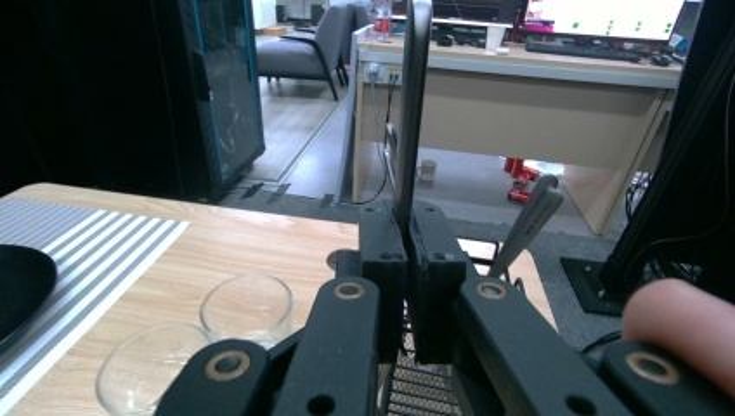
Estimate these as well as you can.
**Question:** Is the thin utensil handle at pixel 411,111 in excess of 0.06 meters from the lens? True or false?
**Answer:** true

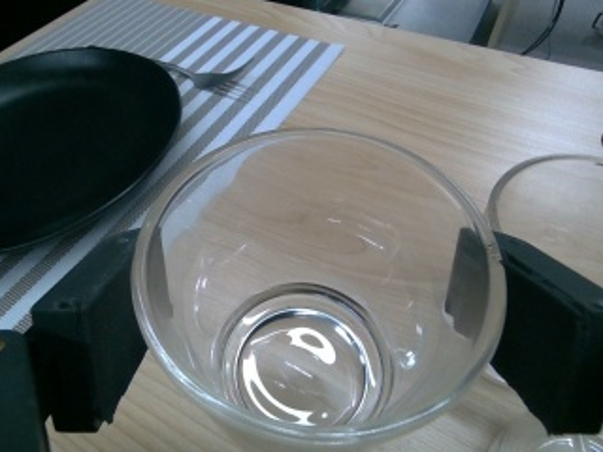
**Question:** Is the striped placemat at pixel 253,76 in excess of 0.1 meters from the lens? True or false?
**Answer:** true

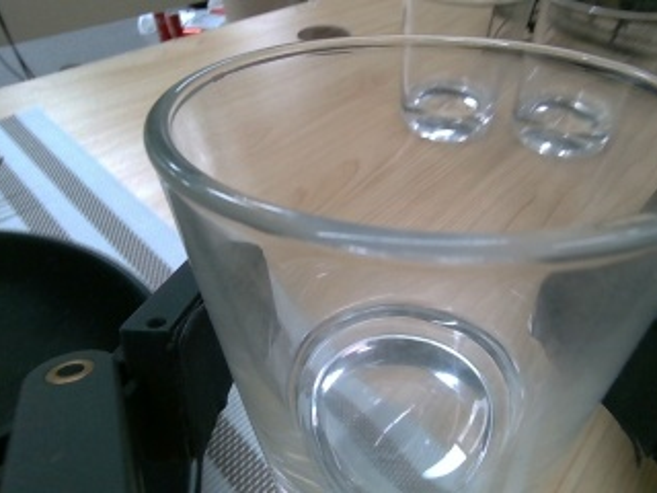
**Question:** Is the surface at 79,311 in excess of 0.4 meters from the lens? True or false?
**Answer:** false

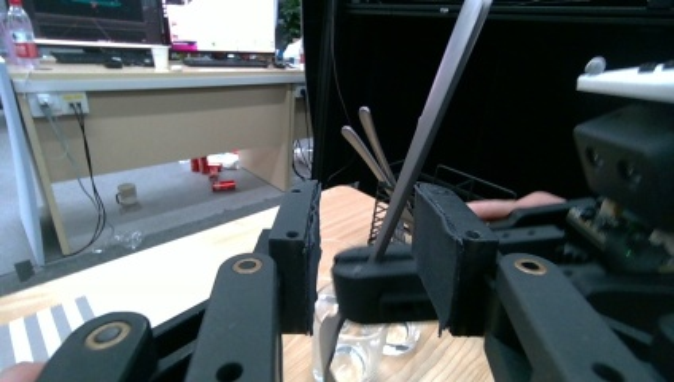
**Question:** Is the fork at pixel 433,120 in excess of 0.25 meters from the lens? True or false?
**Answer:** false

